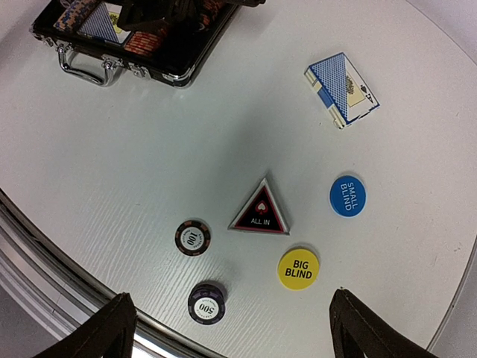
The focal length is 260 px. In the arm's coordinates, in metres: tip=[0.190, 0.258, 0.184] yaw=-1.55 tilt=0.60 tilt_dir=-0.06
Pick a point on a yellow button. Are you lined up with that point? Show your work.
Yellow button: pixel (298, 269)
Spot straight below the gripper: (222, 249)
Offset right in the picture ≈ 0.086 m
Offset up in the picture ≈ -0.027 m
Picture right, in the arm's axes = (cos(yaw), sin(yaw)) = (cos(-1.55), sin(-1.55)) = (0.021, -1.000)
Picture up, in the arm's axes = (-sin(yaw), cos(yaw)) = (1.000, 0.021)
Move = offset right · picture right + offset up · picture up = 0.086 · (0.021, -1.000) + (-0.027) · (1.000, 0.021) = (-0.025, -0.087) m
Goal = tip + move = (0.190, 0.258) + (-0.025, -0.087) = (0.165, 0.171) m
Distance to move = √((-0.025)² + (-0.087)²) = 0.091 m
Lined up (within 0.02 m)? 0.091 ≥ 0.02, so no
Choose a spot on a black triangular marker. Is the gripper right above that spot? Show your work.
Black triangular marker: pixel (259, 209)
Spot straight below the gripper: (222, 249)
Offset right in the picture ≈ 0.041 m
Offset up in the picture ≈ 0.044 m
Picture right, in the arm's axes = (cos(yaw), sin(yaw)) = (cos(-1.55), sin(-1.55)) = (0.021, -1.000)
Picture up, in the arm's axes = (-sin(yaw), cos(yaw)) = (1.000, 0.021)
Move = offset right · picture right + offset up · picture up = 0.041 · (0.021, -1.000) + 0.044 · (1.000, 0.021) = (0.045, -0.040) m
Goal = tip + move = (0.190, 0.258) + (0.045, -0.040) = (0.235, 0.218) m
Distance to move = √(0.045² + (-0.040)²) = 0.060 m
Lined up (within 0.02 m)? 0.060 ≥ 0.02, so no
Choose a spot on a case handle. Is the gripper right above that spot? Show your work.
Case handle: pixel (82, 71)
Spot straight below the gripper: (222, 249)
Offset right in the picture ≈ -0.196 m
Offset up in the picture ≈ 0.232 m
Picture right, in the arm's axes = (cos(yaw), sin(yaw)) = (cos(-1.55), sin(-1.55)) = (0.021, -1.000)
Picture up, in the arm's axes = (-sin(yaw), cos(yaw)) = (1.000, 0.021)
Move = offset right · picture right + offset up · picture up = -0.196 · (0.021, -1.000) + 0.232 · (1.000, 0.021) = (0.228, 0.201) m
Goal = tip + move = (0.190, 0.258) + (0.228, 0.201) = (0.418, 0.459) m
Distance to move = √(0.228² + 0.201²) = 0.304 m
Lined up (within 0.02 m)? 0.304 ≥ 0.02, so no
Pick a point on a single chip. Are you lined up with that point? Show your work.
Single chip: pixel (191, 238)
Spot straight below the gripper: (222, 249)
Offset right in the picture ≈ -0.035 m
Offset up in the picture ≈ 0.013 m
Picture right, in the arm's axes = (cos(yaw), sin(yaw)) = (cos(-1.55), sin(-1.55)) = (0.021, -1.000)
Picture up, in the arm's axes = (-sin(yaw), cos(yaw)) = (1.000, 0.021)
Move = offset right · picture right + offset up · picture up = -0.035 · (0.021, -1.000) + 0.013 · (1.000, 0.021) = (0.012, 0.035) m
Goal = tip + move = (0.190, 0.258) + (0.012, 0.035) = (0.202, 0.293) m
Distance to move = √(0.012² + 0.035²) = 0.037 m
Lined up (within 0.02 m)? 0.037 ≥ 0.02, so no
